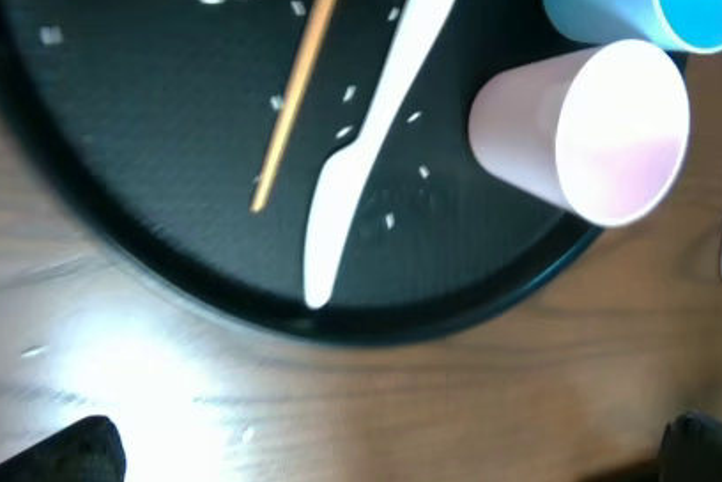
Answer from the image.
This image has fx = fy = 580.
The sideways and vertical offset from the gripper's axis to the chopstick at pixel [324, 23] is 3 centimetres left and 5 centimetres up.
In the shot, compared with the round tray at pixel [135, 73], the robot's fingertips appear lower.
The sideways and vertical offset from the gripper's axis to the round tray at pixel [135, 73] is 10 centimetres left and 3 centimetres up.
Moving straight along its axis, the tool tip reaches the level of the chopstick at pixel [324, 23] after 20 centimetres.
